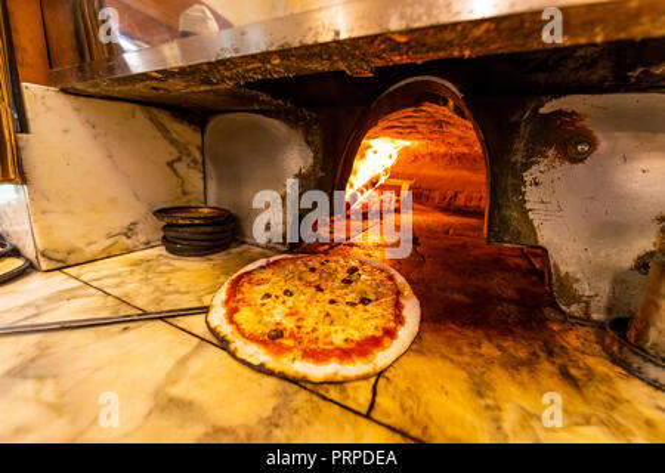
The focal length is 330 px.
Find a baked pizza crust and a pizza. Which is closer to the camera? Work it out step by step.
Baked pizza crust: at (306, 367), depth ≈ 45.1 cm
Pizza: at (315, 317), depth ≈ 55.7 cm
Depths: 45.1 < 55.7
Answer: baked pizza crust
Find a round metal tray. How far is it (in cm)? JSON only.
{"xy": [191, 215], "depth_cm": 84.3}
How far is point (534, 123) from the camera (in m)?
0.591
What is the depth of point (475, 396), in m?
0.425
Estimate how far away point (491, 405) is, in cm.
41.4
